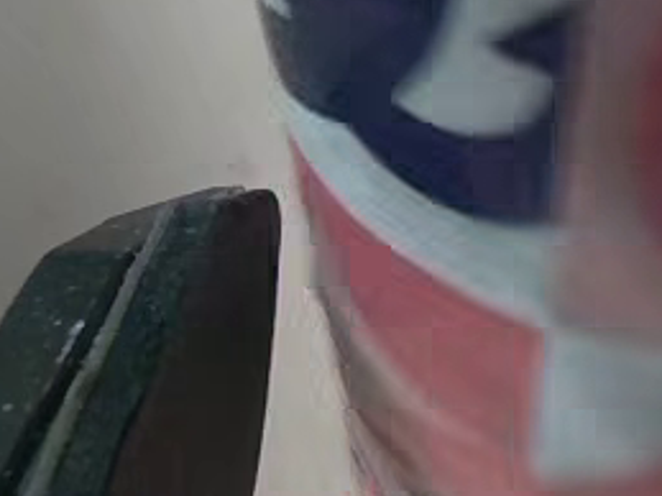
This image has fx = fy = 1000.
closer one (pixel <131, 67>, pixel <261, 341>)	pixel <261, 341>
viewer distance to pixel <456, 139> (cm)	6.0
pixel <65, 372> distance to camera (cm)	6.9
